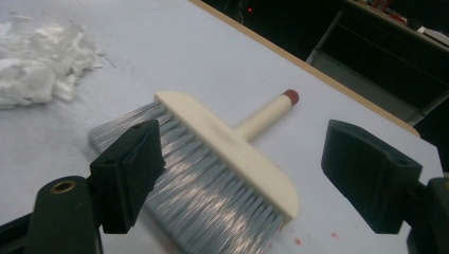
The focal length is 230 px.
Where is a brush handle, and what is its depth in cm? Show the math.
Pixel: (277, 107)
Endpoints: (263, 108), (274, 122)
Span in pixels = √((274 - 263)² + (122 - 108)²) = 18 px
True span ≈ 2.1 cm
Distance from the camera = focal length × true span / span in pixels = 230 × 2.1 / 18 = 26.8 cm
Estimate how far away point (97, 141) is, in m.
0.182
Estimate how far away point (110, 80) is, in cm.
23.8
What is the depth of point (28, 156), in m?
0.157
